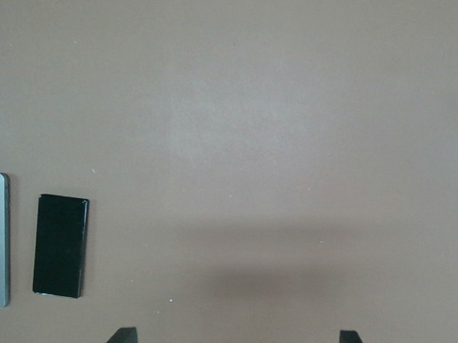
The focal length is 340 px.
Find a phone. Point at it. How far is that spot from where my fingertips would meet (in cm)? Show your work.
Where the fingertips would meet: at (242, 338), depth ≈ 16.4 cm
Phone: at (63, 216), depth ≈ 51.9 cm
Ahead = object depth - fingertip depth = 51.9 - 16.4 = 35.5 cm
Right of the fingertips ≈ -29.7 cm
Down from the fingertips ≈ -5.6 cm
Straight-line distance = sqrt(ahead^2 + right^2 + down^2) = sqrt(35.5^2 + (-29.7)^2 + (-5.6)^2) = 46.6 cm
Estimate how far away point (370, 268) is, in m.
0.556
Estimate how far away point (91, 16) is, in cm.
49.0
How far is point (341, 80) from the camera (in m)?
0.516
